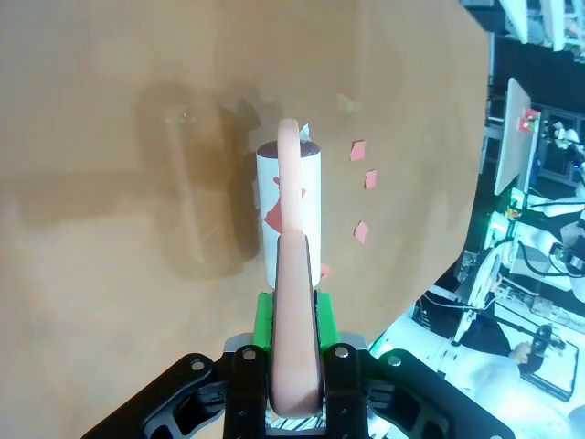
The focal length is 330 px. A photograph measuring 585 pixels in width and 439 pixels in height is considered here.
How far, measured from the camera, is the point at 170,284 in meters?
0.220

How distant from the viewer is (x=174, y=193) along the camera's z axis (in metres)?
0.203

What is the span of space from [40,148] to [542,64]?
4421 millimetres

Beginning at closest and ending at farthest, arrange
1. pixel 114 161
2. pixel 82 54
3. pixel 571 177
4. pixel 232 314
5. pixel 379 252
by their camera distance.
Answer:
pixel 82 54
pixel 114 161
pixel 232 314
pixel 379 252
pixel 571 177

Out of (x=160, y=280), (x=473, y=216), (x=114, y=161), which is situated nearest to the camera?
(x=114, y=161)

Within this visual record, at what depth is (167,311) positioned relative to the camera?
22.4 centimetres

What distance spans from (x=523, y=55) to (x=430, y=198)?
3996 millimetres

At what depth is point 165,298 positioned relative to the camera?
220mm

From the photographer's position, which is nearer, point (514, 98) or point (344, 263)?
point (344, 263)

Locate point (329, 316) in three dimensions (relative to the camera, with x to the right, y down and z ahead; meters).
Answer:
(0.015, 0.038, 0.133)

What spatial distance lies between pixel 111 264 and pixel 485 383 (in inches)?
30.87

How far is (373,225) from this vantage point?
0.401m

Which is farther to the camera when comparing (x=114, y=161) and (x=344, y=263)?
(x=344, y=263)

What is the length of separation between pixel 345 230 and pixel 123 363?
0.831ft

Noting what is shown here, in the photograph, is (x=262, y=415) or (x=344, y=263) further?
(x=344, y=263)

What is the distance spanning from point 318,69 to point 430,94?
25.4 cm

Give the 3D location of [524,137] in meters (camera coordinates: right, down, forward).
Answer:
(1.582, -0.595, 1.816)

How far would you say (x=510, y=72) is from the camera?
10.315ft

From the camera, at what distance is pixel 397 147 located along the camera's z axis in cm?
39.3

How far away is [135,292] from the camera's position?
0.660 feet

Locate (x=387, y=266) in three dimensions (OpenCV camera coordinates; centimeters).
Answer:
(13.9, 6.1, 47.0)

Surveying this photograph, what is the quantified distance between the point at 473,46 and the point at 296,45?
20.86 inches

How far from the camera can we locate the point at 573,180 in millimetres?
3063
